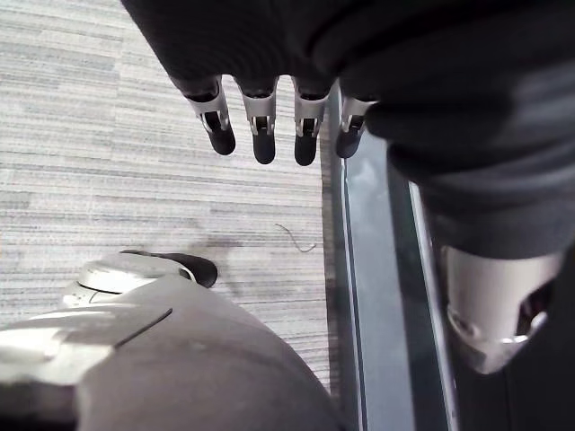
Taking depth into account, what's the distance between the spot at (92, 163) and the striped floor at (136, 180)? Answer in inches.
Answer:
Approximately 3.4 inches
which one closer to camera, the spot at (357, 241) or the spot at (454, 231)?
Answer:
The spot at (454, 231)
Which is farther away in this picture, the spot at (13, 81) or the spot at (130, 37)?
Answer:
The spot at (130, 37)
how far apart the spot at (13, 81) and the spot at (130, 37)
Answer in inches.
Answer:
Approximately 10.0 inches
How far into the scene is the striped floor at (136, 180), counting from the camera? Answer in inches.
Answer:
Approximately 22.1 inches
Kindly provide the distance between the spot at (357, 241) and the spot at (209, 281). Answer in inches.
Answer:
Approximately 11.8 inches
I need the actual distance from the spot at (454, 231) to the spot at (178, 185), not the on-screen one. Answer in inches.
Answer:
Approximately 23.4 inches
